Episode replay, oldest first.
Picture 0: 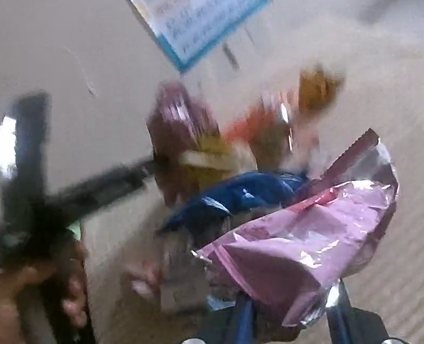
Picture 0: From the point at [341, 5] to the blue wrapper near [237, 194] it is 1238 millimeters.
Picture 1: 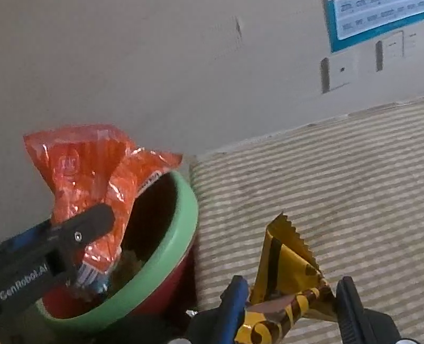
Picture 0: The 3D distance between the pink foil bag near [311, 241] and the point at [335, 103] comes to 290 millimeters.
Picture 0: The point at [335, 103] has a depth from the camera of 357 millimeters.
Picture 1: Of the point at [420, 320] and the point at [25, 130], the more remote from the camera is the point at [25, 130].
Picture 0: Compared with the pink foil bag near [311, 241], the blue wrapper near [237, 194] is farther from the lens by 112 millimeters.
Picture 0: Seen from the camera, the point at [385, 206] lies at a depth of 119 millimeters.
